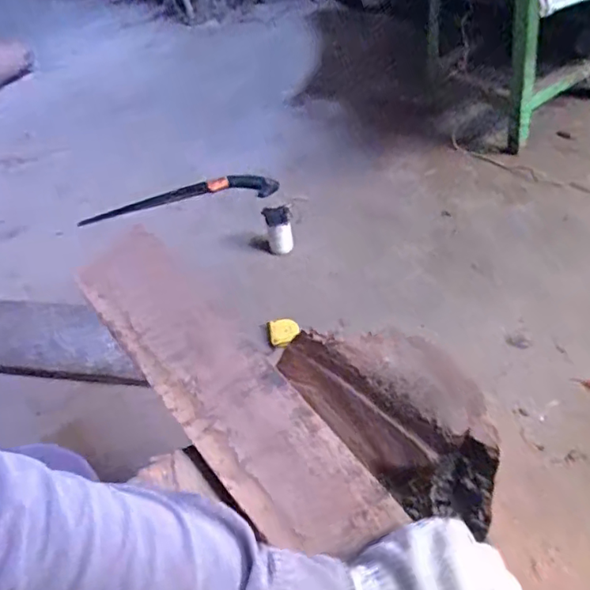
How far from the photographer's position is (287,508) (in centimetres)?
48.2

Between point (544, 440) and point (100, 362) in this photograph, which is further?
point (100, 362)

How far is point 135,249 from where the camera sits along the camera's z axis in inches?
50.45

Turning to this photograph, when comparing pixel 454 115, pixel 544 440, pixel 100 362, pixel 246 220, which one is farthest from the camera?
pixel 454 115

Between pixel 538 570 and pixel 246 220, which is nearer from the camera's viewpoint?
pixel 538 570

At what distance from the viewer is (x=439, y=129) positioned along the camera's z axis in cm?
145.1

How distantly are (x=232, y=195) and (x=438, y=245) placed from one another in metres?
0.544

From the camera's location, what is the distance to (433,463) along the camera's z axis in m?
0.484

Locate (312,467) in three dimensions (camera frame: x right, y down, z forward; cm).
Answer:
(1.6, 15.8, 49.6)

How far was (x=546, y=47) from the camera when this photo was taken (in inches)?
52.74

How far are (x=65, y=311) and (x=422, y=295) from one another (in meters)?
0.800

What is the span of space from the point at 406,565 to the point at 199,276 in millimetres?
1016

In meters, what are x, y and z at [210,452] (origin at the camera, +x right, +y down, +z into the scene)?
(-0.082, 0.154, 0.530)

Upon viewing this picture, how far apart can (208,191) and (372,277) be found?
49.5 cm

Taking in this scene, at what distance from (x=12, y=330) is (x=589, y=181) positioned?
136.3cm

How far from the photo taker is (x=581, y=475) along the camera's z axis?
0.830 meters

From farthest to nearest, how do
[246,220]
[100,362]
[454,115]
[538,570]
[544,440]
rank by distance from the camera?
[454,115] > [246,220] > [100,362] > [544,440] > [538,570]

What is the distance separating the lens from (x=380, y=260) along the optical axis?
1.312 metres

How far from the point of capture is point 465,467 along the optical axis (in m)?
0.470

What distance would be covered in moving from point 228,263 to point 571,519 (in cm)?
87.4

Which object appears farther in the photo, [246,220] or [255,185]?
[255,185]

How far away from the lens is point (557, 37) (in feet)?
4.350

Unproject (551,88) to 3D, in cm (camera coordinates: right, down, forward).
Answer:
(62.8, -50.4, 132.6)
